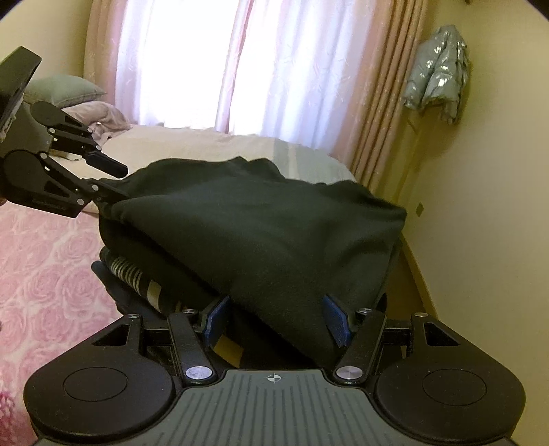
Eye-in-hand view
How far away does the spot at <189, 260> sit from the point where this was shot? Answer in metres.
0.132
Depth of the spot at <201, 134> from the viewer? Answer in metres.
1.008
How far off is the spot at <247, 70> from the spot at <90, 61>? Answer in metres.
1.362
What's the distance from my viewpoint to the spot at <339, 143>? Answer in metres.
1.473
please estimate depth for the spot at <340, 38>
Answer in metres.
1.104
